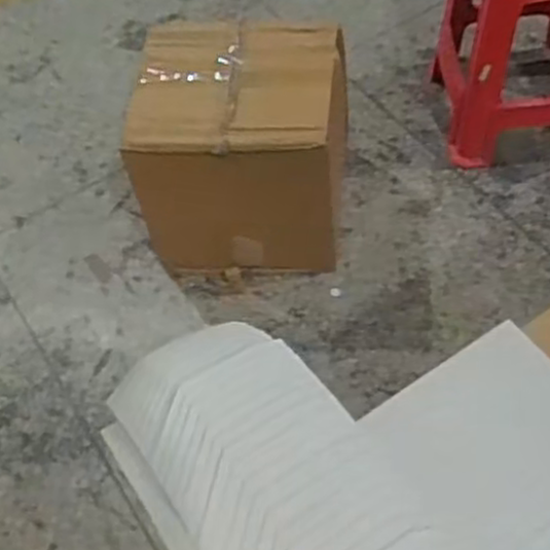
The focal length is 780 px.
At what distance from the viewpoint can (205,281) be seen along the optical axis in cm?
162.0

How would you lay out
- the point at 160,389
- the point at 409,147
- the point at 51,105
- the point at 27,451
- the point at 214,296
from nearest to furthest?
1. the point at 160,389
2. the point at 27,451
3. the point at 214,296
4. the point at 409,147
5. the point at 51,105

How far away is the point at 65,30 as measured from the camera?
2.132 metres

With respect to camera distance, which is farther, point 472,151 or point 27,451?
point 472,151

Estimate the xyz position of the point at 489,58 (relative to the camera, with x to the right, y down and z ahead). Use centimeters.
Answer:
(42.4, -42.5, 155.5)

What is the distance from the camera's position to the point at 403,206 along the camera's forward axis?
66.95 inches

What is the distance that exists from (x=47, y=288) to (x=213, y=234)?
38.9 centimetres

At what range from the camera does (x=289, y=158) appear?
55.10 inches

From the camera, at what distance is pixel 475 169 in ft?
5.708

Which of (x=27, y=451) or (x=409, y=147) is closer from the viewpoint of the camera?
(x=27, y=451)

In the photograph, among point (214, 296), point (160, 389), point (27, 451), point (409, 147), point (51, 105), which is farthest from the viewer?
point (51, 105)

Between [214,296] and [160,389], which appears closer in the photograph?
[160,389]

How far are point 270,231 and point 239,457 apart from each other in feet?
2.971

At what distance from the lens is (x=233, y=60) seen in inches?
58.96

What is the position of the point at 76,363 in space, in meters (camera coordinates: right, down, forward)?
(-0.390, 0.176, 1.554)

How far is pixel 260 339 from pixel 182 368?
80 millimetres

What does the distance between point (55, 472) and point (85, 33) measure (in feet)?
3.943

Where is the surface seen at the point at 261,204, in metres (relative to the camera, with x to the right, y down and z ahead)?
(-0.024, -0.131, 1.479)

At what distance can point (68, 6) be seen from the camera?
2163 mm

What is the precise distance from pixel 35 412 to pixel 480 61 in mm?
1107

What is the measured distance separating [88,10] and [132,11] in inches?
4.62

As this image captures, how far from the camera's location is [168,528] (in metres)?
0.633

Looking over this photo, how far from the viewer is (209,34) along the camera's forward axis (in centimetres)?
156.5
